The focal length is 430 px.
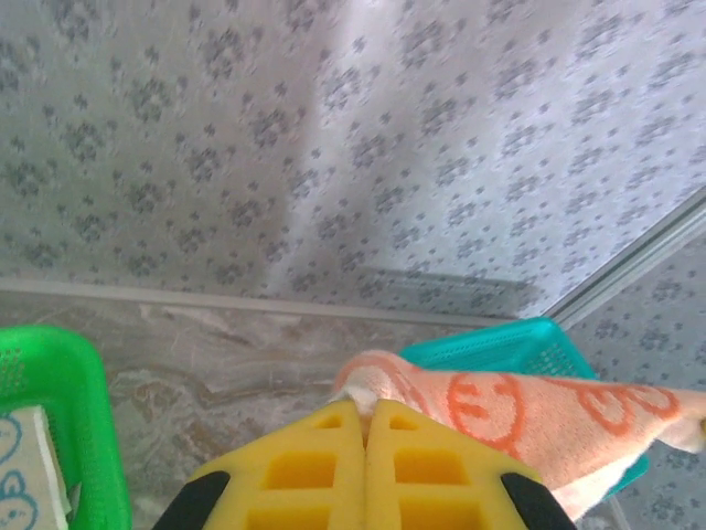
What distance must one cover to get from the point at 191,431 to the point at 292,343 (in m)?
0.18

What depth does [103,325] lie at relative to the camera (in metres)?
0.56

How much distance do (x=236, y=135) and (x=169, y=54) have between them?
9.9cm

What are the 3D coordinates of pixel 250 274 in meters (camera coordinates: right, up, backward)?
(-0.160, -0.013, -0.643)

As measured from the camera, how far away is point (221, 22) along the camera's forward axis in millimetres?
368

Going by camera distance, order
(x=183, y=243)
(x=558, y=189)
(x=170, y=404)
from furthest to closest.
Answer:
(x=558, y=189) → (x=183, y=243) → (x=170, y=404)

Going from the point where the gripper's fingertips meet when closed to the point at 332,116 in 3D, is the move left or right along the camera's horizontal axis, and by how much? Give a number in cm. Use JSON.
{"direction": "left", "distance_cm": 2.9}

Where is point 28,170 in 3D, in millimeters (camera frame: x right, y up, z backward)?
(-346, 99, -448)

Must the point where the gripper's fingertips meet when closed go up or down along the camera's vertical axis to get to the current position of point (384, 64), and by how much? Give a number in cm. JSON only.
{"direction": "up", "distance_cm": 23.2}

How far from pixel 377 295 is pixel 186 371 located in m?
0.33

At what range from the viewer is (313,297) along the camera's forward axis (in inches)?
28.26

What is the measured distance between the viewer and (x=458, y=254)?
27.20 inches

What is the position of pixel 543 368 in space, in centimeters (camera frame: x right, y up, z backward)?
(32.2, -17.8, -75.0)

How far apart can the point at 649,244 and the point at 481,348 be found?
1.132 ft

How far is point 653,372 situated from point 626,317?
104 mm

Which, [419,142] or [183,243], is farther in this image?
[183,243]

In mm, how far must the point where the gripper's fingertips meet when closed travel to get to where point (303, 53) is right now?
390

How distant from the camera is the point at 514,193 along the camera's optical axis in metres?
0.60

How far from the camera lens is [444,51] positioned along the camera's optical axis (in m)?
0.42

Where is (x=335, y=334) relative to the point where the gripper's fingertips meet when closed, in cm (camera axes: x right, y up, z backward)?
(-3.7, -7.3, -59.4)

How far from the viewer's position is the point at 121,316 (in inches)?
22.54

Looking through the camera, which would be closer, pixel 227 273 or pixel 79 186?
pixel 79 186

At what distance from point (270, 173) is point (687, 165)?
1.908 feet

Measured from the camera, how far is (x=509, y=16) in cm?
40.5

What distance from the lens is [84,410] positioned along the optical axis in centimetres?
42.5

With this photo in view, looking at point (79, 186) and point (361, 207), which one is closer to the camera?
point (79, 186)

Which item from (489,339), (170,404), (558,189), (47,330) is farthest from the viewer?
(489,339)
